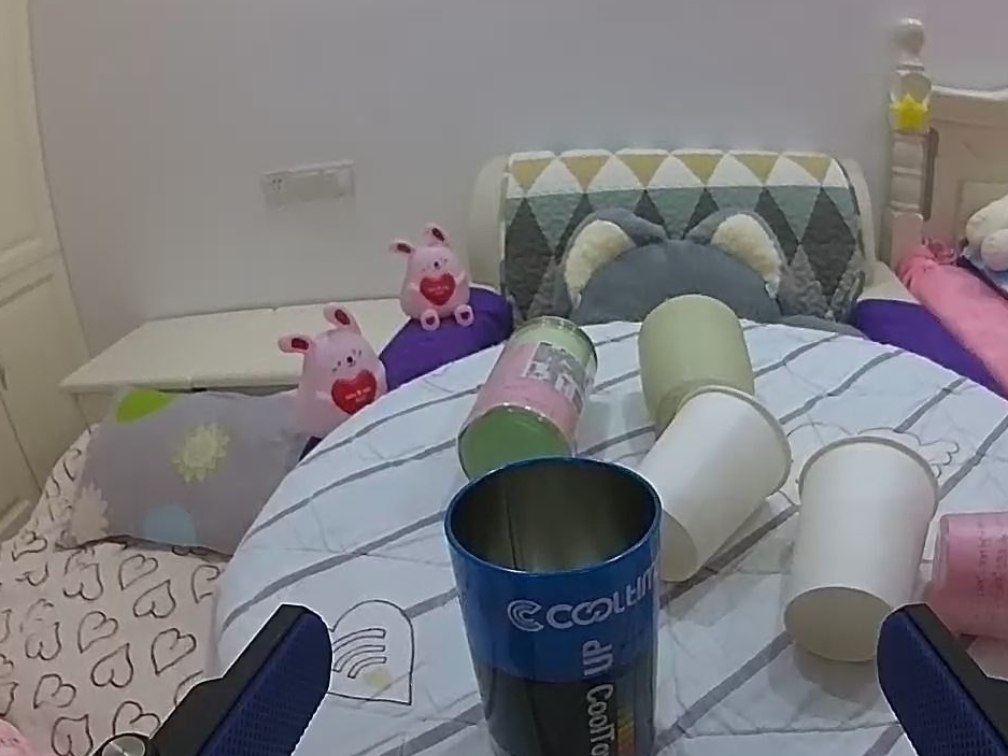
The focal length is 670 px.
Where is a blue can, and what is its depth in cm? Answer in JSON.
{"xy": [551, 544], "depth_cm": 23.4}
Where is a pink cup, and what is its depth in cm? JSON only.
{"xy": [1005, 573], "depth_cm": 24.2}
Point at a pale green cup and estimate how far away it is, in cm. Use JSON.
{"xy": [689, 340], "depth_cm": 42.5}
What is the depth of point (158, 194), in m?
1.371
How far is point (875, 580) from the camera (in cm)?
24.5
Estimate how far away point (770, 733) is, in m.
0.237
